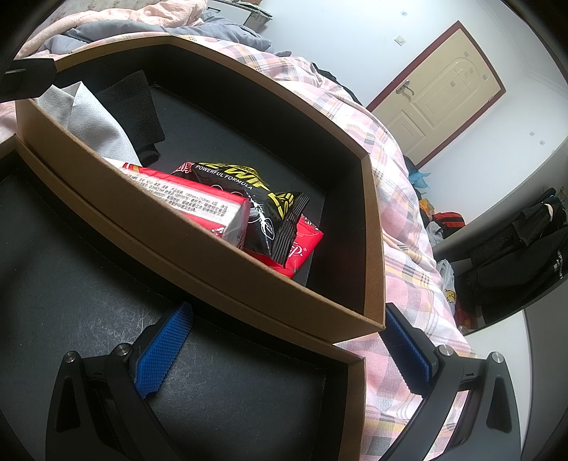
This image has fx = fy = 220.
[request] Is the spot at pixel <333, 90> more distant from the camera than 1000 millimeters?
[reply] No
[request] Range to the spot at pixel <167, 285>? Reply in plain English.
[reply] Depth: 113 millimeters.
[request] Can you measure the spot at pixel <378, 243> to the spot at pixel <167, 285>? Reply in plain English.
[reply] About 148 millimeters apart.
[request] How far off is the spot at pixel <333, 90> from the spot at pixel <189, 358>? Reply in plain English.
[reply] Best guess: 703 millimeters.
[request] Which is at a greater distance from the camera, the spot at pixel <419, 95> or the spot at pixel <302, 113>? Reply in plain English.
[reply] The more distant is the spot at pixel <419, 95>.
